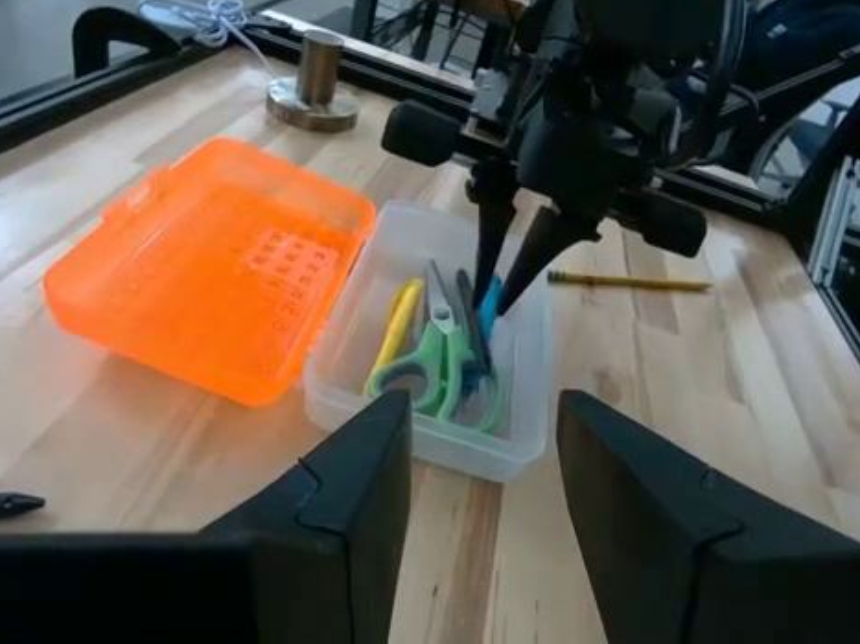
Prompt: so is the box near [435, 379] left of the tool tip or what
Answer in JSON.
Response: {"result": true}

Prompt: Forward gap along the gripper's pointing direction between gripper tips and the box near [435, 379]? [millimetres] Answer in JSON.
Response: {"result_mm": 213}

